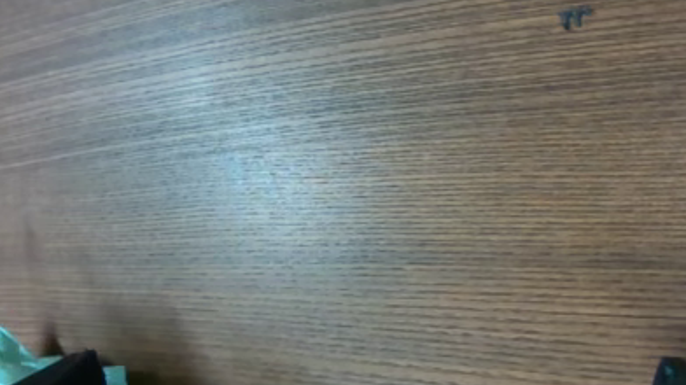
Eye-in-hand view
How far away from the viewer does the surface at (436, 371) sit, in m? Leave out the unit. 0.214
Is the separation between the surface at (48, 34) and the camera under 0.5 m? yes
